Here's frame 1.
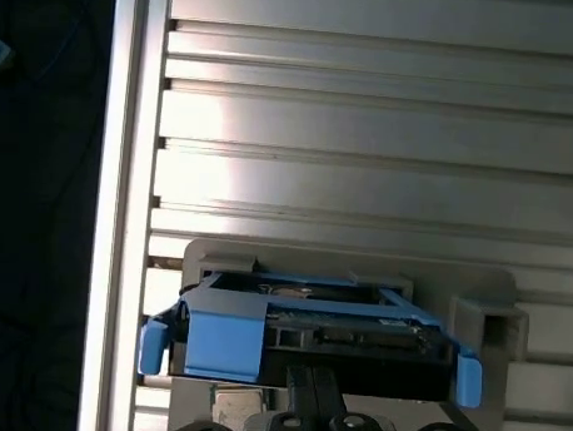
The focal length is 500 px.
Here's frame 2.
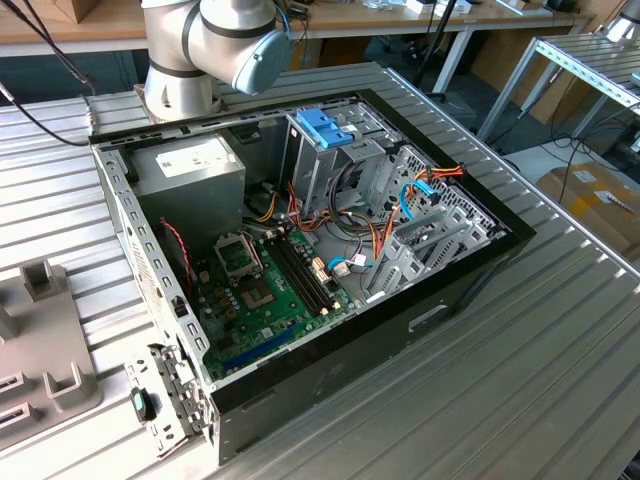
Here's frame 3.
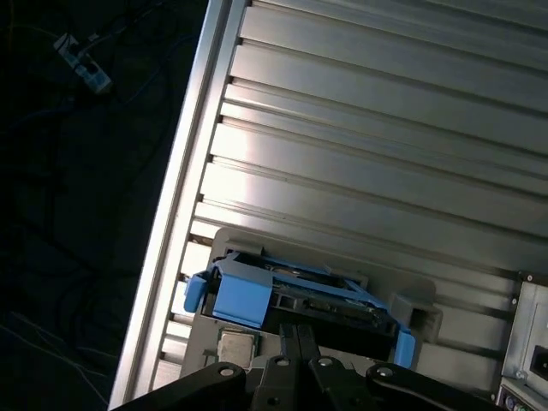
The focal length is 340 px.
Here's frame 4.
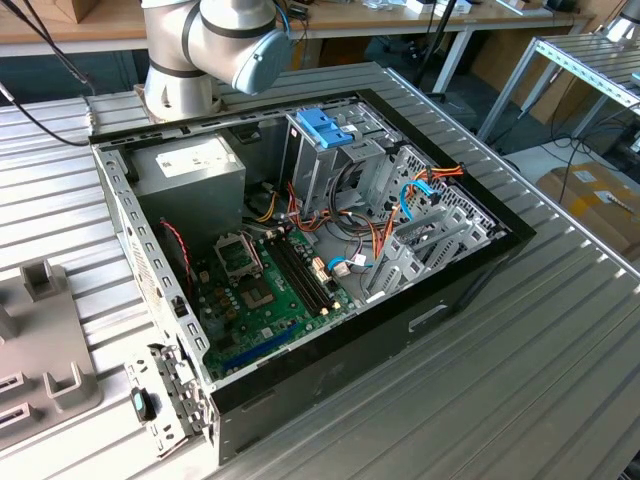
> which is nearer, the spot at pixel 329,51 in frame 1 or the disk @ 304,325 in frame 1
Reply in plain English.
The disk @ 304,325 in frame 1, it seems.
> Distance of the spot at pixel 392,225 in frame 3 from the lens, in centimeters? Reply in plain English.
About 33.0 centimetres.
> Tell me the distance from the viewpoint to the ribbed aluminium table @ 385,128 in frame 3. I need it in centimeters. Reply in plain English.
It's about 33.1 centimetres away.
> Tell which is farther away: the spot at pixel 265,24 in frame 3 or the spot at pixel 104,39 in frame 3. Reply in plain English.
The spot at pixel 104,39 in frame 3, it's more distant.
